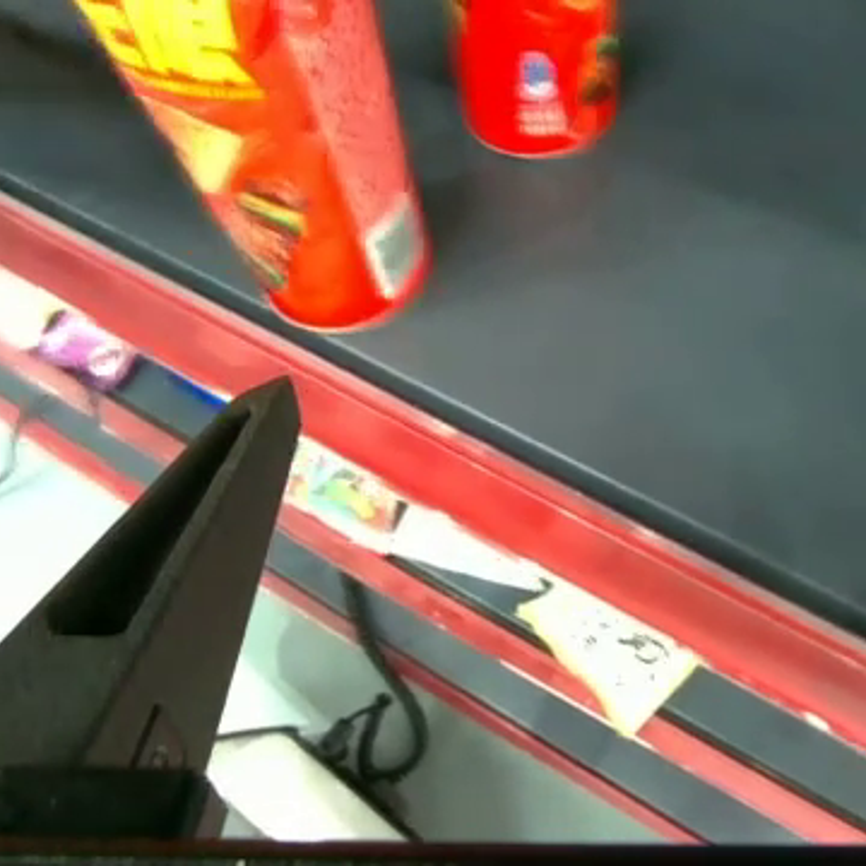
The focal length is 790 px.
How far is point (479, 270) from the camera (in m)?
0.303
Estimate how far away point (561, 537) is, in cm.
26.9
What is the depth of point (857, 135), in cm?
32.4
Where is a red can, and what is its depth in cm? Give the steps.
Pixel: (535, 46)
Edge pixels: (458, 78), (617, 78)
Apparent span = 617 - 458 = 159 px
Actual span ~ 6.2 cm
Depth = focal length * actual span / apparent span = 790 * 6.2 / 159 = 30.8 cm
